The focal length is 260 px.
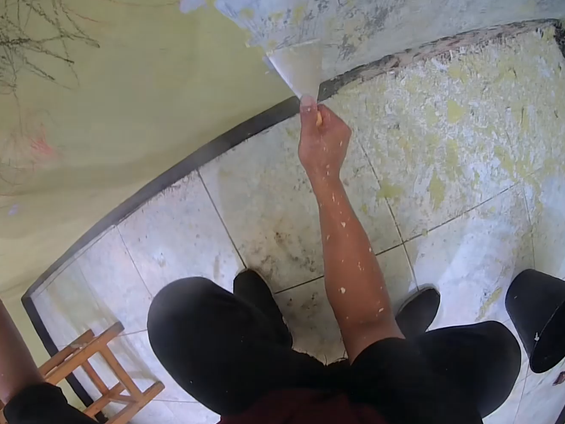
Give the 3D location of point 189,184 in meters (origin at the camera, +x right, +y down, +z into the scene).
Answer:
(-0.252, -0.075, 0.677)

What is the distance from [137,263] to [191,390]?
58.9 cm

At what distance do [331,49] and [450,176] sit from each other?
403 mm

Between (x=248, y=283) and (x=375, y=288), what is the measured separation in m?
0.39

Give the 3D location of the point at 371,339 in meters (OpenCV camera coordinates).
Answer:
(0.117, 0.161, 0.294)

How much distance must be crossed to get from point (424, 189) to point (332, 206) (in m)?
0.32

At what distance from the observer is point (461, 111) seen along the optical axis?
18.98 inches

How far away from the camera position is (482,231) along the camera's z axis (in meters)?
0.52

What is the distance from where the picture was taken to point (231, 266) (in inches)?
26.86

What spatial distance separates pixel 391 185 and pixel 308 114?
0.32 metres

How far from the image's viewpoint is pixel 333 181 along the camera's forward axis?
1.187 feet

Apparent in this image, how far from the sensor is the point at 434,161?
52.6 centimetres

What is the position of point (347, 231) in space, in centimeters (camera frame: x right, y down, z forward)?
(9.1, 2.6, 35.6)

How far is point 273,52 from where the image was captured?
280mm

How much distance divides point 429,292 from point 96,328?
1.37m

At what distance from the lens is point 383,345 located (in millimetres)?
547

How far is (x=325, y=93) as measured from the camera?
20.69 inches

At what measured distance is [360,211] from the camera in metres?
0.59
